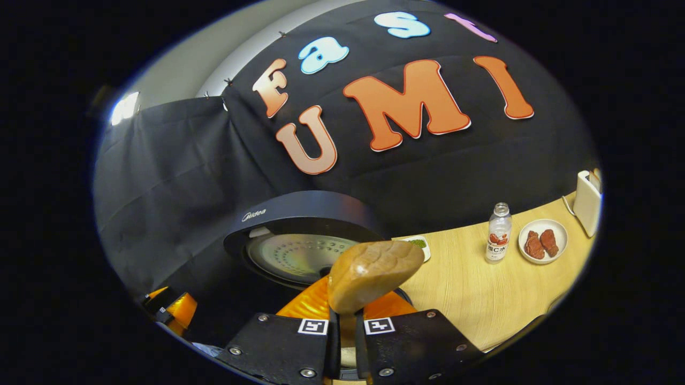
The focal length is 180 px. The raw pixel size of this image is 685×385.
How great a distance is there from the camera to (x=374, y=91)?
0.48 m

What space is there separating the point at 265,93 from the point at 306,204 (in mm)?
860

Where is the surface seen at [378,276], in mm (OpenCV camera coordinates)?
(15, 39, 67)

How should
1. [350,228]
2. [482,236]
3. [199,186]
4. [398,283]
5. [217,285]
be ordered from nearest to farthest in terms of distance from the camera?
[398,283], [350,228], [482,236], [217,285], [199,186]

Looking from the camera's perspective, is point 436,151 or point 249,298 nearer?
point 436,151

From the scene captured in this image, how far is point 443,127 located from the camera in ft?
1.48

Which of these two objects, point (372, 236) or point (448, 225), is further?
point (448, 225)

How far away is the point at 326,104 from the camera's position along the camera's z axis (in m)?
0.57

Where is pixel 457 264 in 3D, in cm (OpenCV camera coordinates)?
(34.4, 23.6, 39.9)

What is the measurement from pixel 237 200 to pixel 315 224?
3.309 ft

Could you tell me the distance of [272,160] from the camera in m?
0.81

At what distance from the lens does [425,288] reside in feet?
1.25

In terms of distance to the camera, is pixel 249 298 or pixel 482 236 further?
pixel 249 298

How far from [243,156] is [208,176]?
0.25 meters

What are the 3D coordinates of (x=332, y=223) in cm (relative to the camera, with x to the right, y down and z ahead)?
(-0.9, 2.5, 13.5)

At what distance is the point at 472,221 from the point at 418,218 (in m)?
0.24

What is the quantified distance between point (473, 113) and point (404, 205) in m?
0.48

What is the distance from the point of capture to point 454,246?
483mm

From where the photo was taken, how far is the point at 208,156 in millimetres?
734

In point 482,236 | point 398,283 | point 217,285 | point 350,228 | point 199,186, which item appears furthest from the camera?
point 199,186

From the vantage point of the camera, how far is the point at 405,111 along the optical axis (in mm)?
477

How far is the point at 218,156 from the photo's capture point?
2.582 feet

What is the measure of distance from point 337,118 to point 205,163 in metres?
0.78
